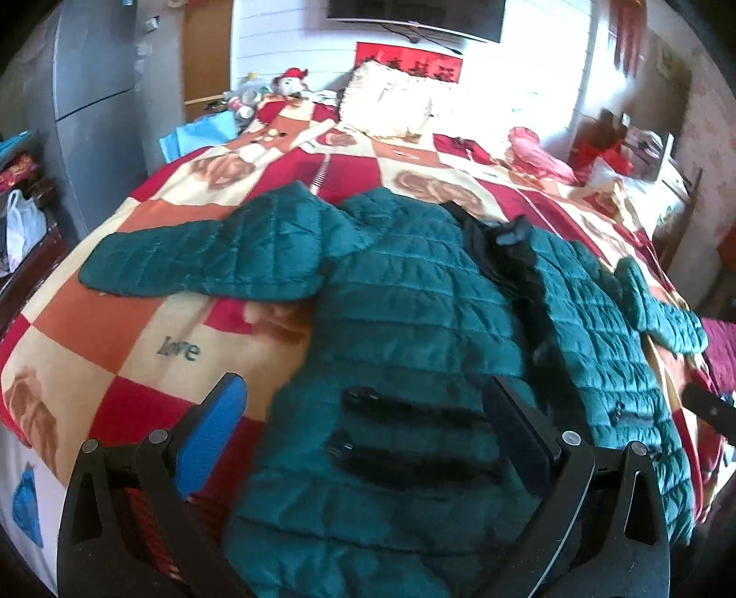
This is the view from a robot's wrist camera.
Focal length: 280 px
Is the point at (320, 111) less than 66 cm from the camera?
nope
